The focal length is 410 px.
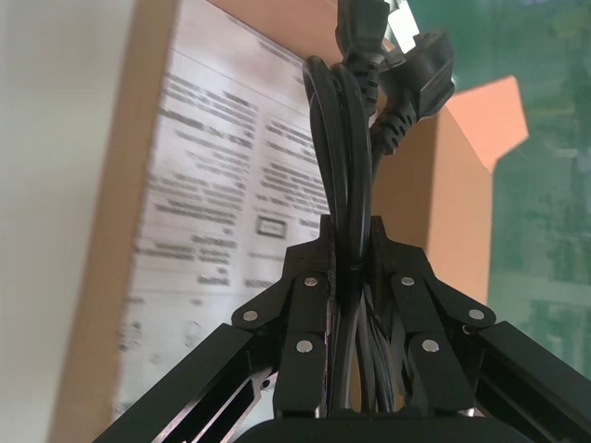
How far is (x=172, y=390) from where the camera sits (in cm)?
8.0

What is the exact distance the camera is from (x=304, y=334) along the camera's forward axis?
0.090 metres

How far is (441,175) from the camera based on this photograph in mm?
258

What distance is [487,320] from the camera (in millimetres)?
92

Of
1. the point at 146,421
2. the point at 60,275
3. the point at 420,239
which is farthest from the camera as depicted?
the point at 420,239

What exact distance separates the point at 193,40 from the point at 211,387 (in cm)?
17.1

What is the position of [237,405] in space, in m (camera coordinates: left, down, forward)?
(0.013, 0.042, 0.092)

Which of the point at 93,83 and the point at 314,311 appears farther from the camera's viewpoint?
the point at 93,83

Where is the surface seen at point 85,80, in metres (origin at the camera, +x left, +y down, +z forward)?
(0.089, -0.060, 0.181)

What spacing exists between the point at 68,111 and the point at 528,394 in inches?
7.48

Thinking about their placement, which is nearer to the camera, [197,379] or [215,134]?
[197,379]

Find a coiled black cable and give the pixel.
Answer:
(349, 120)

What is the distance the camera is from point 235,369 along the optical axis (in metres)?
0.089

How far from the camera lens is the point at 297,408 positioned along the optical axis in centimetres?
7.2

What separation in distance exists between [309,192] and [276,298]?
0.153m

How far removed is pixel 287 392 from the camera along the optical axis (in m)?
0.075

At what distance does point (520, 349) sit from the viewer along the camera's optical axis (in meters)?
0.082

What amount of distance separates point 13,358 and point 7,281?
3.0cm
